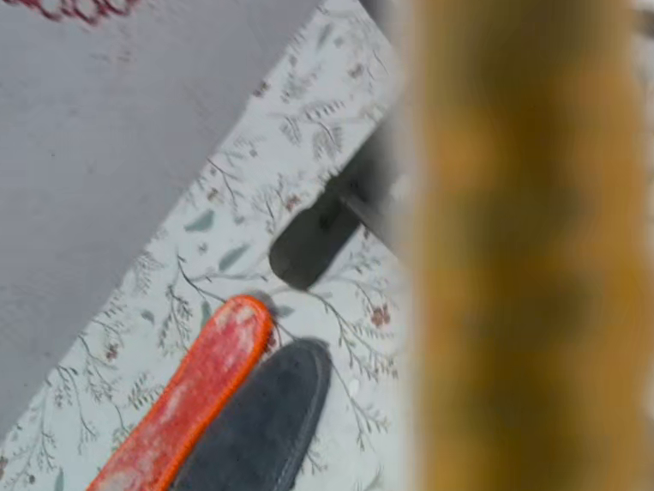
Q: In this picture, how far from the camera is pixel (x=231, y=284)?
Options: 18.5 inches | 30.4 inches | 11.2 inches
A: 18.5 inches
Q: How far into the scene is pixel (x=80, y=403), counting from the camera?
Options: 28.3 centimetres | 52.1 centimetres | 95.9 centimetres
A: 52.1 centimetres
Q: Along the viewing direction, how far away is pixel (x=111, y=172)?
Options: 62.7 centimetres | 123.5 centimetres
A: 62.7 centimetres
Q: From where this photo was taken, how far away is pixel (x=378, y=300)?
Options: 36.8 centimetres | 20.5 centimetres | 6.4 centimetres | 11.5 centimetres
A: 36.8 centimetres
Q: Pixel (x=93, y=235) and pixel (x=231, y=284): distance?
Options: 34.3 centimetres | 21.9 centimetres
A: 21.9 centimetres
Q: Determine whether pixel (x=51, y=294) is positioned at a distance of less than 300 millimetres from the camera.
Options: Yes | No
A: No
